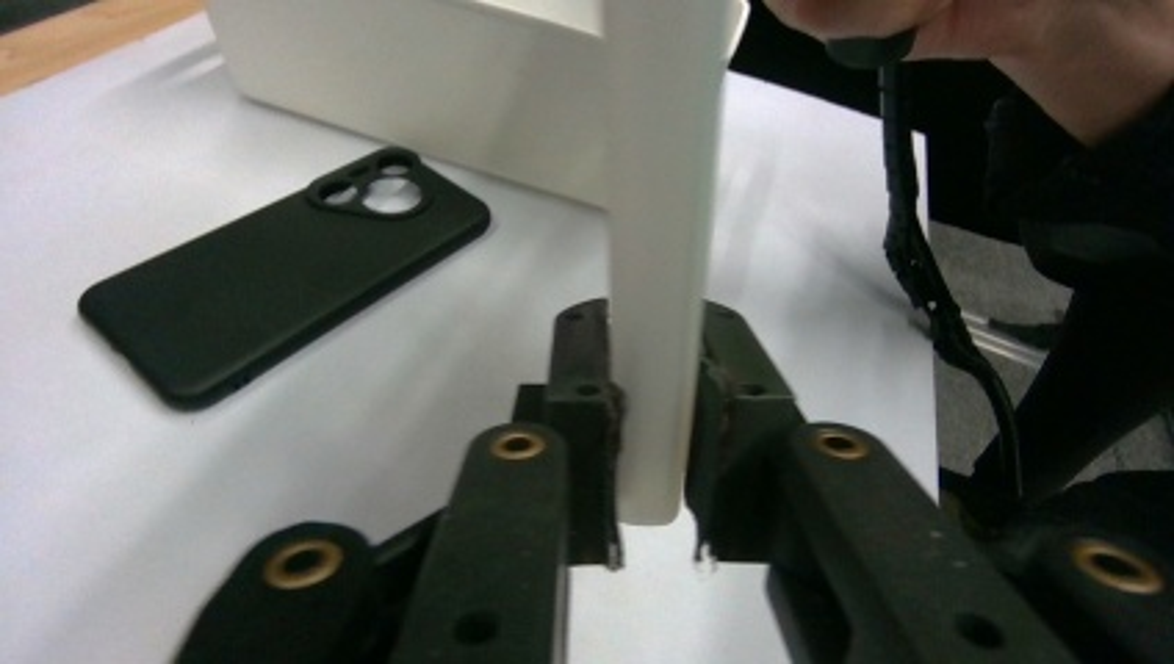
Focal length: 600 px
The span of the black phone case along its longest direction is 0.158 metres.
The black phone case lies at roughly 0.236 metres from the camera.
